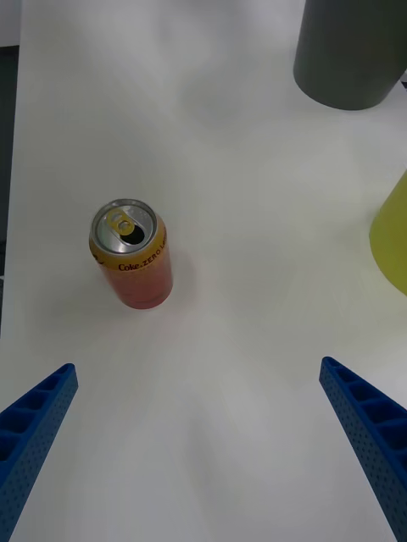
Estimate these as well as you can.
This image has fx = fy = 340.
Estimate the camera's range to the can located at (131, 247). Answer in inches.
10.4
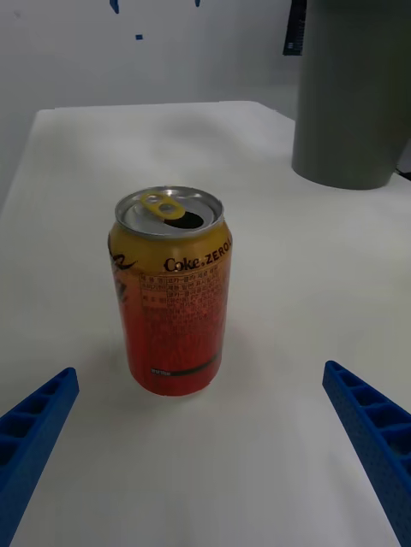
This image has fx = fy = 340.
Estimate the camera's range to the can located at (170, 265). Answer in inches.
6.1
